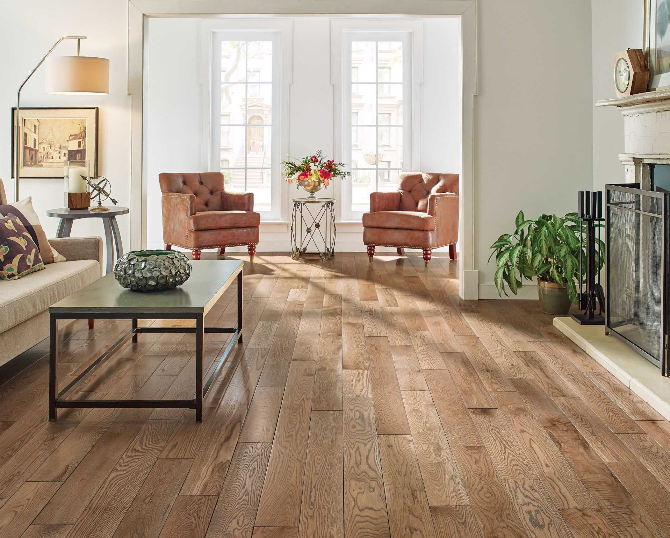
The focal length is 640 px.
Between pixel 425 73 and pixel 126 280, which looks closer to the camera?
pixel 126 280

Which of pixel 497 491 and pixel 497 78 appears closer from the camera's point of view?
pixel 497 491

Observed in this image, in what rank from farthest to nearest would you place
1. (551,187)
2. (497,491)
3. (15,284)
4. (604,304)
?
(551,187) → (604,304) → (15,284) → (497,491)

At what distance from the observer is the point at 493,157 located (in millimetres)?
4871

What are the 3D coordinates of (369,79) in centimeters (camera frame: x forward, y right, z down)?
(756, 40, -223)

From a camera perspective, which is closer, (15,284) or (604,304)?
(15,284)

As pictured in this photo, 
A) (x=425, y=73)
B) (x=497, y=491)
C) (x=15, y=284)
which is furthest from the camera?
(x=425, y=73)

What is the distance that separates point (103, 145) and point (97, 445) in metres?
3.28

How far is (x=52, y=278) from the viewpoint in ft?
11.4

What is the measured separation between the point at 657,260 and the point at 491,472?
1525mm

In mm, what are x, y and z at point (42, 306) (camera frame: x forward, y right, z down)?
(3263, -1486, 190)

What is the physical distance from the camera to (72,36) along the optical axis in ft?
15.9

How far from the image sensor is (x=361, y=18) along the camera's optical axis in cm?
731

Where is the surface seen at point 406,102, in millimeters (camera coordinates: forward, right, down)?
(7557, 845, -1958)

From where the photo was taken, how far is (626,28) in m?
4.07

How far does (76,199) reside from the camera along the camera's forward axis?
15.2 feet

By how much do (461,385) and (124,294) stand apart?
5.23 ft

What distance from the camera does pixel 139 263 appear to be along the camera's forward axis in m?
2.80

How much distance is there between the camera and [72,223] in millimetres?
4777

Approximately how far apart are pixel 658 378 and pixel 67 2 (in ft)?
15.6

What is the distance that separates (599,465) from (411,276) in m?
3.86

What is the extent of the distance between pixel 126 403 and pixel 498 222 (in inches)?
128

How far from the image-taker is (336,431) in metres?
2.52
